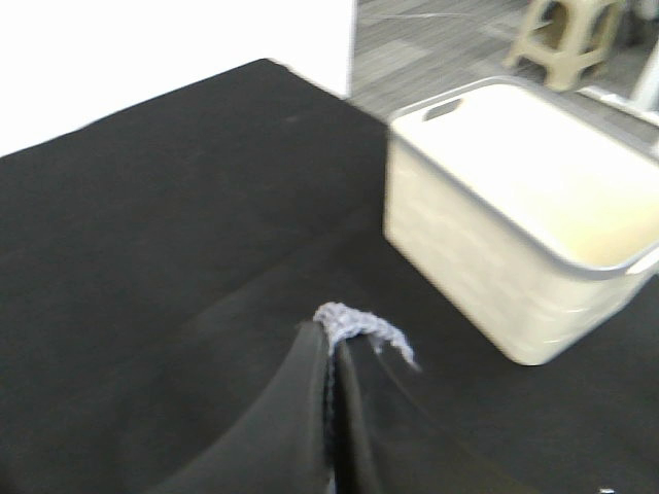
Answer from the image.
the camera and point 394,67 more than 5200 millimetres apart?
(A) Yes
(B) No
(B)

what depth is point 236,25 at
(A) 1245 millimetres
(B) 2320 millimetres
(A)

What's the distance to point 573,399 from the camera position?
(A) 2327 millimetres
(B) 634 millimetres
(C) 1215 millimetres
(B)

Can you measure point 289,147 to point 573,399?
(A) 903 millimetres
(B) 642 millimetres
(B)

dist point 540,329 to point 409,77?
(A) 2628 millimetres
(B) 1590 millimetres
(A)

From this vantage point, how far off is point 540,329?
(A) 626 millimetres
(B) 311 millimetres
(A)

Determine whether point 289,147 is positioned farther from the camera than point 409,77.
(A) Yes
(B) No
(B)

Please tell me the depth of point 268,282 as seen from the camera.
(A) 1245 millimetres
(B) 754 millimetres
(B)

